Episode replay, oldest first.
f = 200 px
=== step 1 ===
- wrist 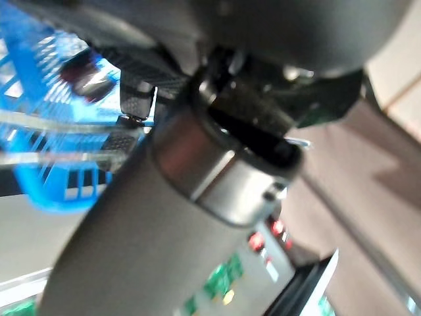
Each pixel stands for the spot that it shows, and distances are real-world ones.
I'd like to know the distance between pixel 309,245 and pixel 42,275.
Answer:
54.7 inches.
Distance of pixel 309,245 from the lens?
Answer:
51.7 inches.
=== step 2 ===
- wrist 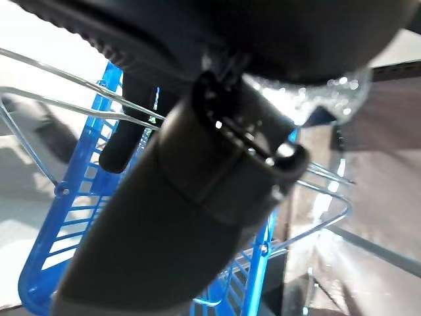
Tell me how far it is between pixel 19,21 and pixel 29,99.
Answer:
6.0 inches.
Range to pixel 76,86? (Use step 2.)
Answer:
17.3 inches.
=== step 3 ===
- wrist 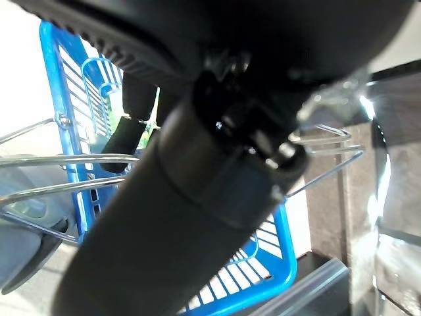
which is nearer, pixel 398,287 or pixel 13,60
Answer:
Pixel 13,60.
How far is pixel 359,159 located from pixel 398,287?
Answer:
18.1 inches.
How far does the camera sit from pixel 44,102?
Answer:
14.4 inches.
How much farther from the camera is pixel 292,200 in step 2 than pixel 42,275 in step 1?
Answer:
11.1 inches.
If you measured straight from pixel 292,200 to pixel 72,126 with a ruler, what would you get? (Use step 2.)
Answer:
25.6 inches.
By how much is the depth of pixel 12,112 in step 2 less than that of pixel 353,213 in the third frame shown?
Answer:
6.5 inches.
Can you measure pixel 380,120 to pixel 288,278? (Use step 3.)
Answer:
23.2 inches.
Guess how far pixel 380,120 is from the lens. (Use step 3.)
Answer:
23.0 inches.
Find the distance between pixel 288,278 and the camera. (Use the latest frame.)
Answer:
10.4 inches.
